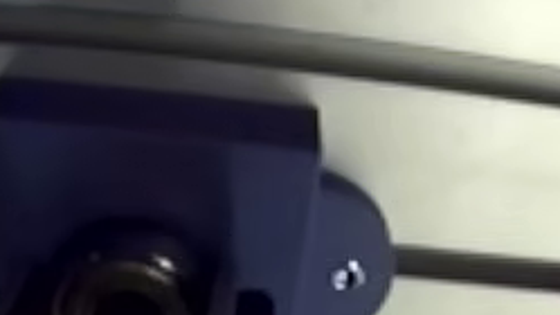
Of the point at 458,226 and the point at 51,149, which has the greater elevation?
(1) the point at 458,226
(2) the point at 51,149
(2)
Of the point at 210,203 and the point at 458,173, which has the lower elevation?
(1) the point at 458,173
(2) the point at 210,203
(1)
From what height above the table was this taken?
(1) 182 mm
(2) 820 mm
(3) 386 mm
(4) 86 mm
(1)
